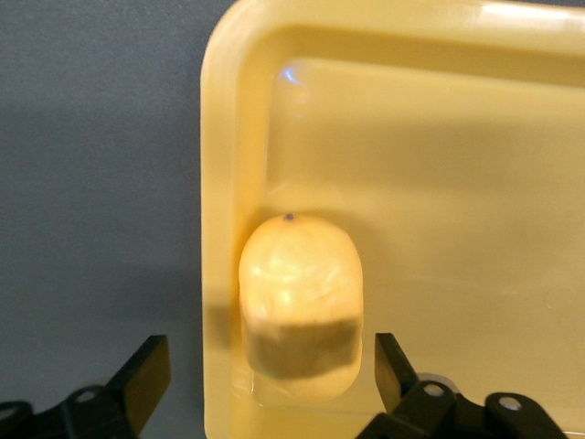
Prompt: Would the potato @ <300, 307> go between two walls 0.91 inches apart?
Response: No

Prompt: How long do you think the potato @ <300, 307> is?
Response: around 3.6 inches

Prompt: From this vantage point, how far off is the potato @ <300, 307>?
Response: That's 5.8 inches.

